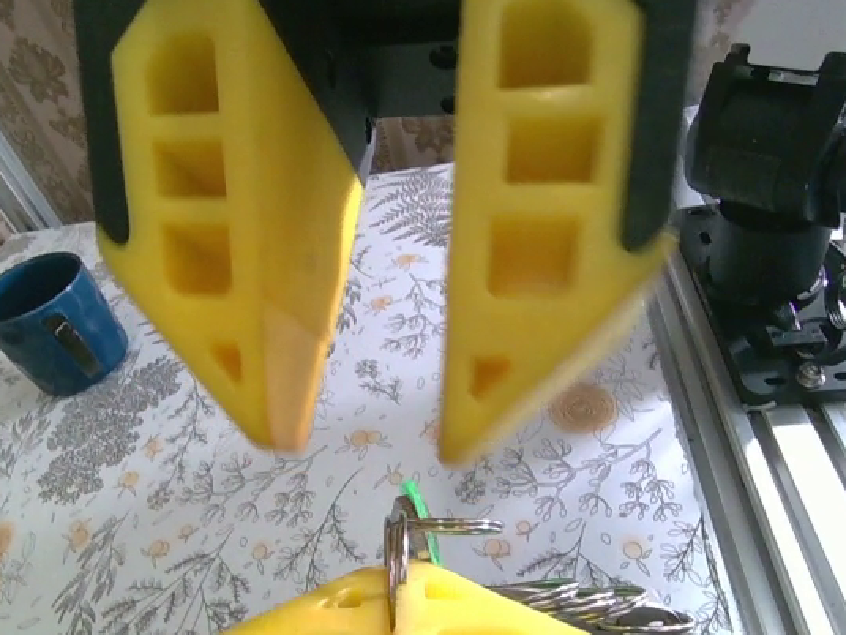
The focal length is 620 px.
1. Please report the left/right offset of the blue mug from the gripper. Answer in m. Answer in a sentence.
The TCP must translate sideways to align with the blue mug, by 0.249 m to the left.
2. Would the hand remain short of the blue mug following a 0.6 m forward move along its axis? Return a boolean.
false
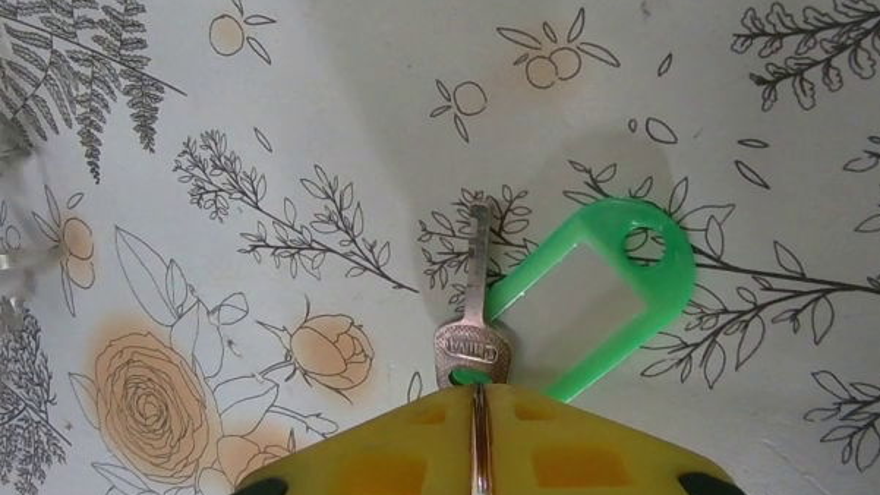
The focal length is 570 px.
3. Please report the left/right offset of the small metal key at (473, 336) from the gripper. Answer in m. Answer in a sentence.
The TCP must translate sideways to align with the small metal key at (473, 336), by 0.001 m to the left.
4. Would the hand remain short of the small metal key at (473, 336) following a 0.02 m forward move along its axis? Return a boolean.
false
